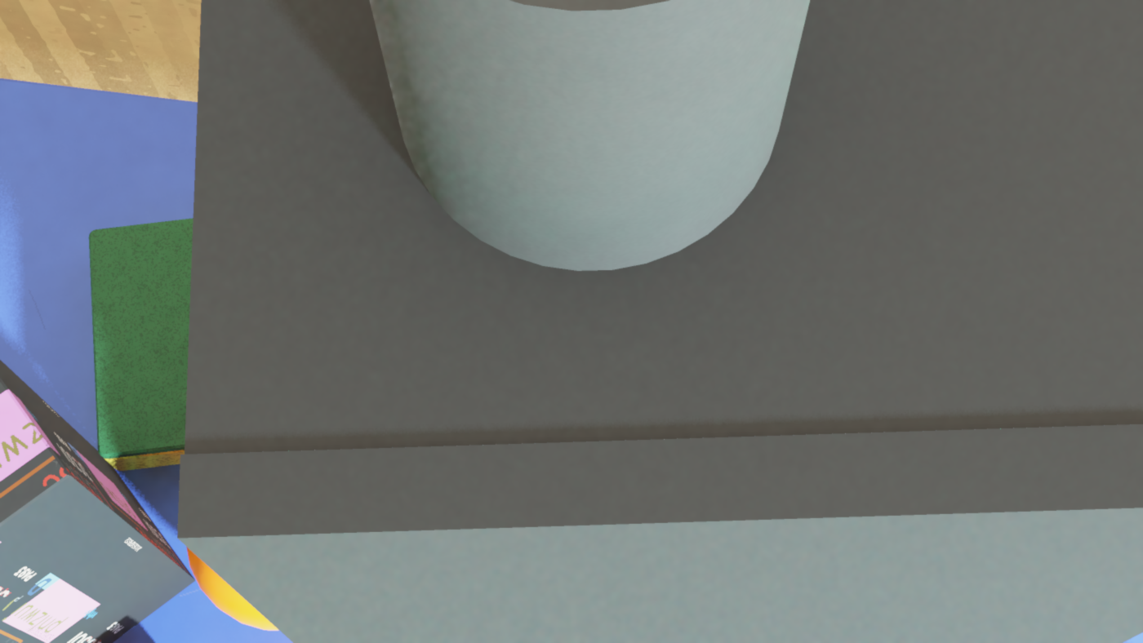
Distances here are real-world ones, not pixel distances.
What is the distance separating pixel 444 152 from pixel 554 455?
4.9 centimetres

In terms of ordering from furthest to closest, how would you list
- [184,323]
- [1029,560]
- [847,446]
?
1. [184,323]
2. [1029,560]
3. [847,446]

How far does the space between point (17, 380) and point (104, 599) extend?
0.361ft

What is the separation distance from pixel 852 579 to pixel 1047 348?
0.065 metres

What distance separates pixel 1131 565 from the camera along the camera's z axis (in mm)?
318

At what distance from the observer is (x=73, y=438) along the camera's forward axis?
71.2 cm

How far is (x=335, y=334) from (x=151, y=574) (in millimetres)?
486

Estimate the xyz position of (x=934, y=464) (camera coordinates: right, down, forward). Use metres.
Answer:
(0.055, 0.022, 0.274)

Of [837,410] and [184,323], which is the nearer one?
[837,410]

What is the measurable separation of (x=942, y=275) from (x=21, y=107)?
2.171 ft

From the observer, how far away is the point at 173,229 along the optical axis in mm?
806

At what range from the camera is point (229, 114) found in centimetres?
29.4

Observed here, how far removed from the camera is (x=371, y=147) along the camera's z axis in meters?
0.292

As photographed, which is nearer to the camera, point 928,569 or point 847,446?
point 847,446

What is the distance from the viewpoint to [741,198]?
0.938ft

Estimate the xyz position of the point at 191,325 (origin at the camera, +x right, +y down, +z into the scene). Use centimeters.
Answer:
(-5.9, 0.1, 28.3)

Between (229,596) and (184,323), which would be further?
(184,323)

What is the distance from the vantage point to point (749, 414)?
0.910 feet

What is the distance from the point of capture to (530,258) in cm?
28.4

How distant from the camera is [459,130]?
0.811 feet

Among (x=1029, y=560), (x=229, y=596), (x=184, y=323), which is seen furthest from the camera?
(x=184, y=323)

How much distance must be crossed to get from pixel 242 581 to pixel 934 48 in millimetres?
145

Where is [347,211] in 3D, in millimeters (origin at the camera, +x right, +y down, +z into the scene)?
(-35, -17, 288)
